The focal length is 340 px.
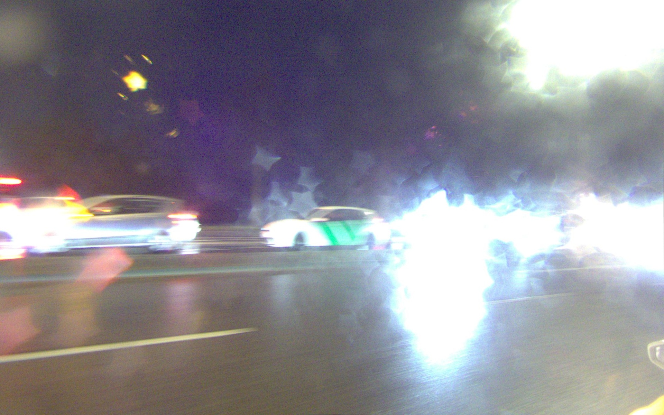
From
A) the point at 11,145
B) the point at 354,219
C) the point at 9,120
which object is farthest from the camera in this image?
the point at 9,120

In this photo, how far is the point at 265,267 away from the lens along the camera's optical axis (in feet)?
24.8

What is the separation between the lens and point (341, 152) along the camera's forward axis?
3788 cm

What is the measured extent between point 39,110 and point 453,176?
43.0m

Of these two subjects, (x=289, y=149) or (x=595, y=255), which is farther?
(x=289, y=149)

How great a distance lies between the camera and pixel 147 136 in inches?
1323

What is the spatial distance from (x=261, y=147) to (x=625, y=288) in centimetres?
1931

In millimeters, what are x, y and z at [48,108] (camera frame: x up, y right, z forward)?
(9898, -28970, 34497)

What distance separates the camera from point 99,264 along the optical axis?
6.61m

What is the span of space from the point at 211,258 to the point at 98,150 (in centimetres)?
3670

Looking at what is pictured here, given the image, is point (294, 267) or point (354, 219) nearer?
point (294, 267)

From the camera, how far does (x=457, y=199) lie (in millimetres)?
42428

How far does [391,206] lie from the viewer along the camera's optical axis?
1605 inches

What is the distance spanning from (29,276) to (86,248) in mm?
3074

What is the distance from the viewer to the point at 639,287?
6.85 meters

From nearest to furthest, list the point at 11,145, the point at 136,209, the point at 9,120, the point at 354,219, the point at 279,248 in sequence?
the point at 136,209 → the point at 279,248 → the point at 354,219 → the point at 11,145 → the point at 9,120

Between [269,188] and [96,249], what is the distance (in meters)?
27.5

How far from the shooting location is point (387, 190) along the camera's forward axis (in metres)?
28.5

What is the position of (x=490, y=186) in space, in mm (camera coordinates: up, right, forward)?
(2742, 18887, 41324)

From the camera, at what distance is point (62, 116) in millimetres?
35808

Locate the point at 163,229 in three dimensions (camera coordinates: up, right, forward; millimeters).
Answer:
(-524, -4790, 9526)

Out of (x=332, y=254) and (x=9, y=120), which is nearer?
(x=332, y=254)

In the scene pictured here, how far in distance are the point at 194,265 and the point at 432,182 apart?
34792 mm
